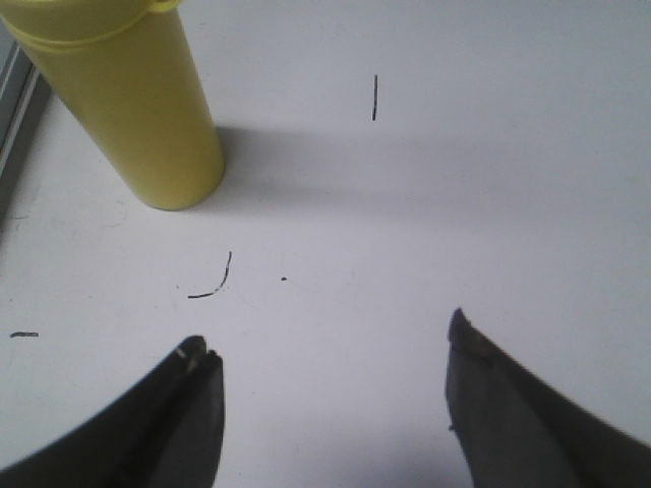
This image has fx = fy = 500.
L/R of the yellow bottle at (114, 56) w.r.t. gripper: left
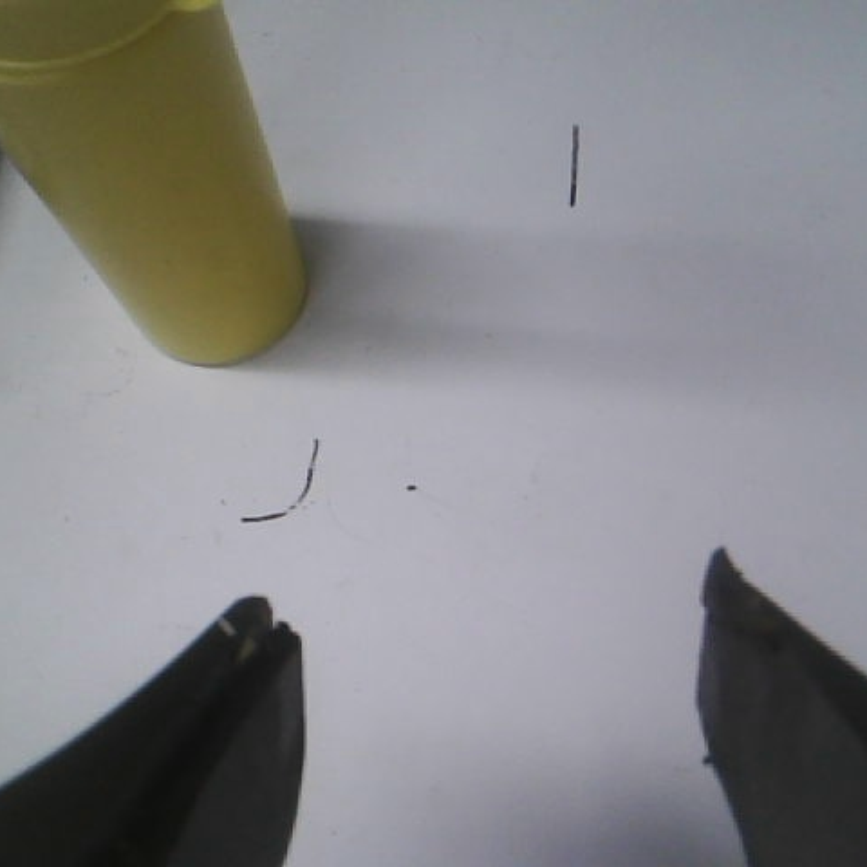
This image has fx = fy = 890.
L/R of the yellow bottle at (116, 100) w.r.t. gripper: left
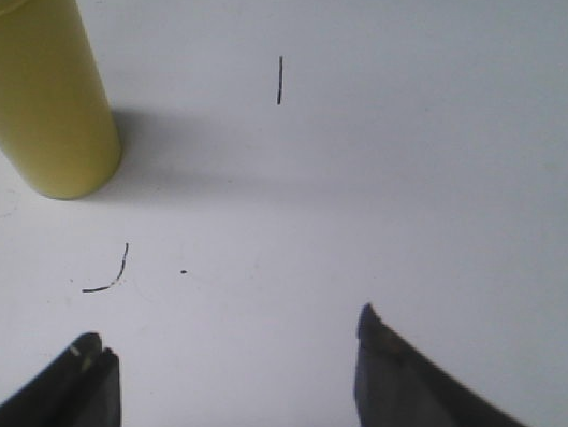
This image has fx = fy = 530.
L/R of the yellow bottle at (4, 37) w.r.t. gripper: left
